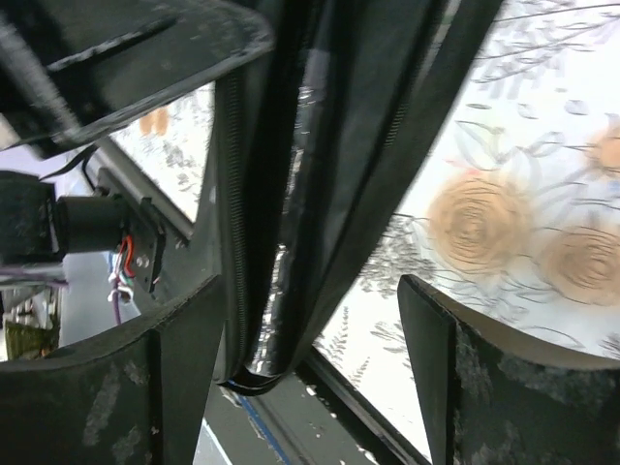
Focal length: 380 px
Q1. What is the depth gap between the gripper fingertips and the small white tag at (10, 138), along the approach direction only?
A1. ~0.6 inches

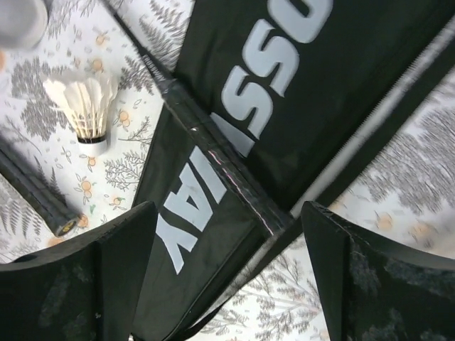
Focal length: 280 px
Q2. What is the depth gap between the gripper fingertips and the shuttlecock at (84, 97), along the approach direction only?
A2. ~5.0 inches

